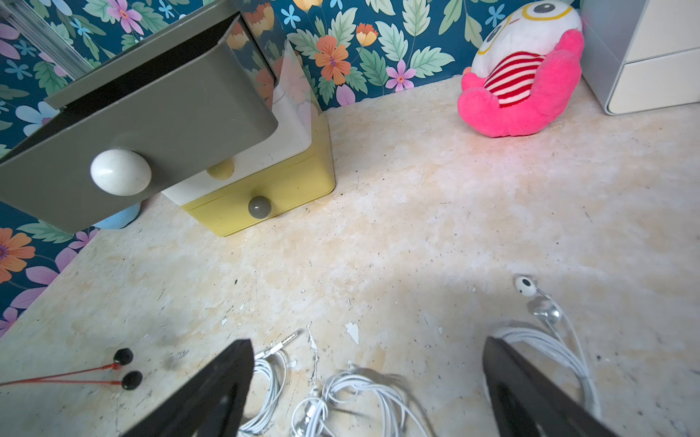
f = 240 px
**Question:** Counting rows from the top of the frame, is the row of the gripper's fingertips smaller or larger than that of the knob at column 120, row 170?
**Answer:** Larger.

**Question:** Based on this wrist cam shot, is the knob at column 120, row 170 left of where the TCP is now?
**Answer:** Yes.

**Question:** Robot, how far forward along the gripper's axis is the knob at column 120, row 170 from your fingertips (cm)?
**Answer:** 8.8

